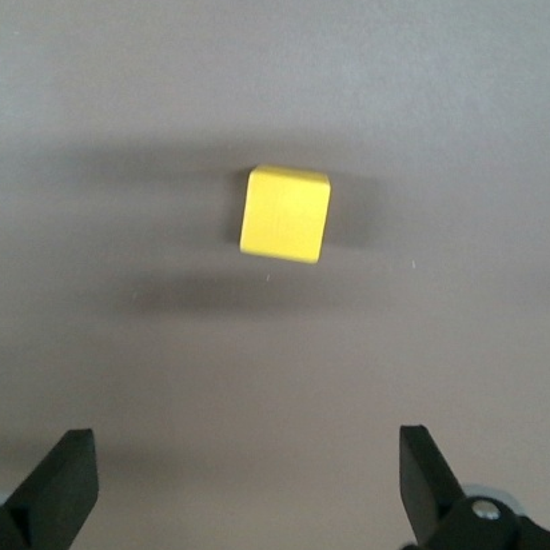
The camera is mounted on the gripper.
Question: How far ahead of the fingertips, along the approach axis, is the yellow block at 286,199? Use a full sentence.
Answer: The yellow block at 286,199 lies ahead of the gripper tips, along the gripper axis, by 16 centimeters.

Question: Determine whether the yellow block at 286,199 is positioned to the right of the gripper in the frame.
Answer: yes

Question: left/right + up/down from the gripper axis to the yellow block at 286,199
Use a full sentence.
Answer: Aligning the claw with the yellow block at 286,199 in gripper coordinates takes 1 centimeter to the right and 7 centimeters up.

